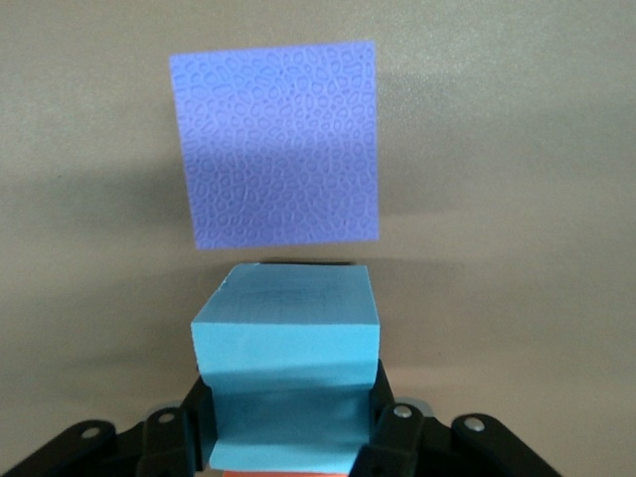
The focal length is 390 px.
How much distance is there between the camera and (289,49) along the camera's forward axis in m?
0.16

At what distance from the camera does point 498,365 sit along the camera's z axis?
20.1 cm

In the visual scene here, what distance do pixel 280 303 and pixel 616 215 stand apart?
0.16 metres

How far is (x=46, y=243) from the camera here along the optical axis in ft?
0.60

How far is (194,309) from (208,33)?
126 millimetres

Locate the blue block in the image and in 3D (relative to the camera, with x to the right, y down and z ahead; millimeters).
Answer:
(288, 372), at (-11, 45, 132)

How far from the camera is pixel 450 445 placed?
107mm

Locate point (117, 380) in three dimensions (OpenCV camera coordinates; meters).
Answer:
(-0.109, 0.075, 0.205)

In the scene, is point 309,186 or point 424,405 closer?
point 309,186

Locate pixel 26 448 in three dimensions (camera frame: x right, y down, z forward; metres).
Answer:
(-0.168, 0.119, 0.219)

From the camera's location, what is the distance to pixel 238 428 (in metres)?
0.14

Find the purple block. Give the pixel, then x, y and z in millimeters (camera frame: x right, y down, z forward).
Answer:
[276, 144], at (-19, -41, 166)

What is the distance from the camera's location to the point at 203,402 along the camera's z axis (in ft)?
0.42

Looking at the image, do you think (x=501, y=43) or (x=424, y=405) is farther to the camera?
(x=424, y=405)

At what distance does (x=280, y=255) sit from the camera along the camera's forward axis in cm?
18.2

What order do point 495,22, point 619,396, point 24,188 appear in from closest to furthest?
point 495,22, point 24,188, point 619,396

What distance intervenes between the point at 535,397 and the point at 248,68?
220 mm

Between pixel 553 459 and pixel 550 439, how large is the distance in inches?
0.58

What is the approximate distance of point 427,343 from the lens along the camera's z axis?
19.8 centimetres
